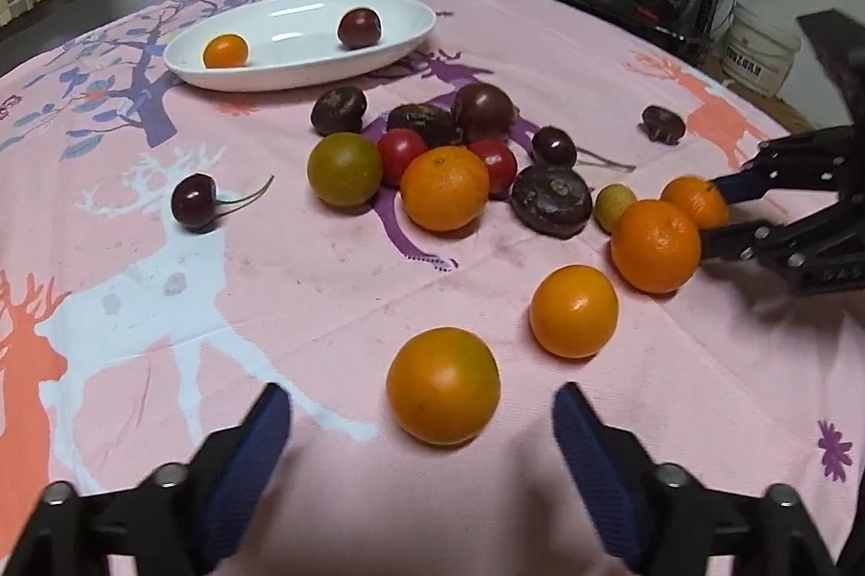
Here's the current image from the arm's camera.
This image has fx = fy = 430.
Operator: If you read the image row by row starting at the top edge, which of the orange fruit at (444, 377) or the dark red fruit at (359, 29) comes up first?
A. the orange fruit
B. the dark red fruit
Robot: B. the dark red fruit
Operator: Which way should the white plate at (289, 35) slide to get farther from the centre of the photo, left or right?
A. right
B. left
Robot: B. left
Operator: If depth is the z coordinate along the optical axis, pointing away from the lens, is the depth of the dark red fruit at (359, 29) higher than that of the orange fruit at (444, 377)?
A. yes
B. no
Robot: A. yes
